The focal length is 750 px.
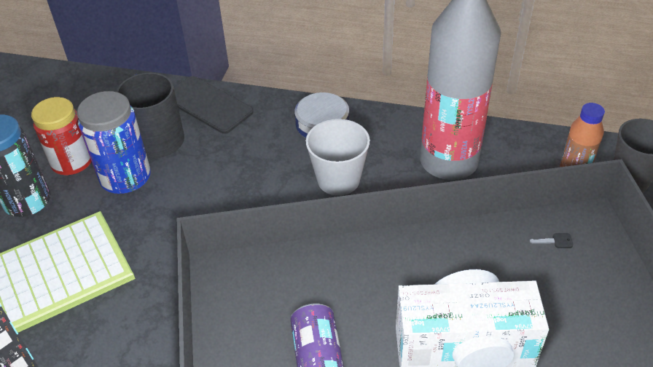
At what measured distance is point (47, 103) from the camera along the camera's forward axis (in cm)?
107.5

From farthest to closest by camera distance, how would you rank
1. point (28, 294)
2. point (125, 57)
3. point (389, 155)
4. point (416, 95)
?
point (416, 95) → point (125, 57) → point (389, 155) → point (28, 294)

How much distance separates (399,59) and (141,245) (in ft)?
4.892

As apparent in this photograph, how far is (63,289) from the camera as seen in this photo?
3.149ft

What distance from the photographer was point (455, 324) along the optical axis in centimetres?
82.0

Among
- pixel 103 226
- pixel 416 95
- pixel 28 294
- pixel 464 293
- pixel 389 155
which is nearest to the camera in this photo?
pixel 464 293

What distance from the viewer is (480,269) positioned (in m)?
0.981

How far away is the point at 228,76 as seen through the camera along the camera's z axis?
2318mm

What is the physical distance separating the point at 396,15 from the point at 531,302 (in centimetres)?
182.3

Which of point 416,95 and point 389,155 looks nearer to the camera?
point 389,155

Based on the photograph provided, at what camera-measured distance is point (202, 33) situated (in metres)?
2.088

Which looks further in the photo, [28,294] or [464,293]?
[28,294]

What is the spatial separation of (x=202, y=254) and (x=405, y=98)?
132.5cm

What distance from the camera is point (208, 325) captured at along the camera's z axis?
93.4cm

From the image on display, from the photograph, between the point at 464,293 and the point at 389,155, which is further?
the point at 389,155

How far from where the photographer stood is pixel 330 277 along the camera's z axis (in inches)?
38.54

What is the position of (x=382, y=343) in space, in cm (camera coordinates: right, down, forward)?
(6.9, 19.5, 90.9)

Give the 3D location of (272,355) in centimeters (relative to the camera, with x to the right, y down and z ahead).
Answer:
(-6.6, 20.8, 90.1)

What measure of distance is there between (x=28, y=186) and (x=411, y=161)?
0.550 meters

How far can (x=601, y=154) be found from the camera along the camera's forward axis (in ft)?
3.687

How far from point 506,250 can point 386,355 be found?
231 millimetres

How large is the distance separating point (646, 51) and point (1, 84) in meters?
1.910

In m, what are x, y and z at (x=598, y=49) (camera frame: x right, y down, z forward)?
(0.861, -0.426, 2.363)
